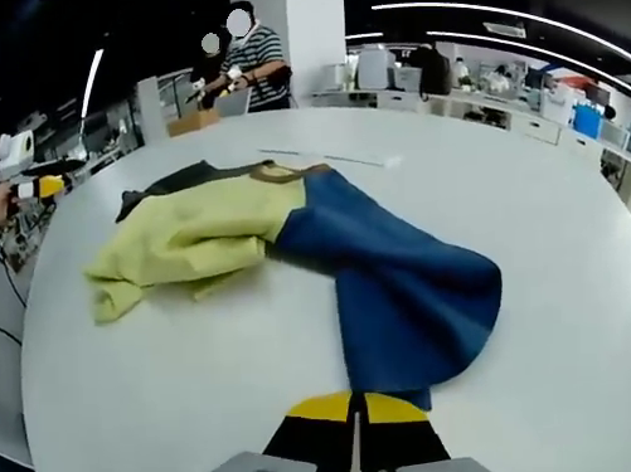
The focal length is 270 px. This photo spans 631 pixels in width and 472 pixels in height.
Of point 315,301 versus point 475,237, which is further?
point 475,237

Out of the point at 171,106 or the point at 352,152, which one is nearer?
the point at 352,152

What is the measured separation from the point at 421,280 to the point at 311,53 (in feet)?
10.59

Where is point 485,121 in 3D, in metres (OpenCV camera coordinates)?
(2.880, -2.153, 3.727)

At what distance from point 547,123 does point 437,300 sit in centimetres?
214.9

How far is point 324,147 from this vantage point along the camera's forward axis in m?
0.49

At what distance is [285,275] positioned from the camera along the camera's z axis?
21.0 centimetres

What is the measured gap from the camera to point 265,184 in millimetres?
356

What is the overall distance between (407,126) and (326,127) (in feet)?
0.67

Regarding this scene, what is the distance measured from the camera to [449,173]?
1.129ft

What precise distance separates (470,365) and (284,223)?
0.17 metres

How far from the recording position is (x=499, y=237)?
0.703 feet

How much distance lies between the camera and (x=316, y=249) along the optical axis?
20.7 centimetres

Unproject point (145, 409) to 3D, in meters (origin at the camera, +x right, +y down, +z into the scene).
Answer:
(-0.113, 0.102, 0.116)

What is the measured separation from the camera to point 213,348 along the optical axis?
15.7 cm

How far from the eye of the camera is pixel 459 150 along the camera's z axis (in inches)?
17.11

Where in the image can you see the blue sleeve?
(411, 300)
